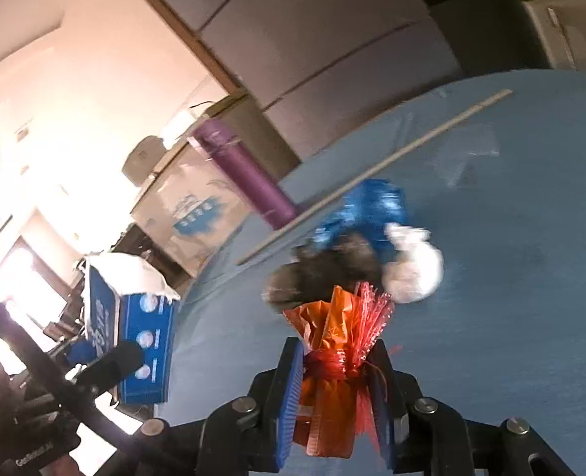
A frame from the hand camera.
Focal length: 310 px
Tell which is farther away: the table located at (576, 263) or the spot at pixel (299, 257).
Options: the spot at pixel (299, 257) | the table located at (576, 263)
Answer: the spot at pixel (299, 257)
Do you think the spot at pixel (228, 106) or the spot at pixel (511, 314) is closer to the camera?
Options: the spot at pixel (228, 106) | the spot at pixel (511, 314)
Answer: the spot at pixel (511, 314)
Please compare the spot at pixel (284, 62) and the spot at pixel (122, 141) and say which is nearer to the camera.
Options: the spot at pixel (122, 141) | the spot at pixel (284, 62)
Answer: the spot at pixel (284, 62)
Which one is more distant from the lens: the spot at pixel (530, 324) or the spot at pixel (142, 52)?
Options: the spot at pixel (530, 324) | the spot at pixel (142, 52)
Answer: the spot at pixel (142, 52)
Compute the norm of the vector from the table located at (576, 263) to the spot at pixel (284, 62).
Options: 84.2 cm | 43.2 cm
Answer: 84.2 cm
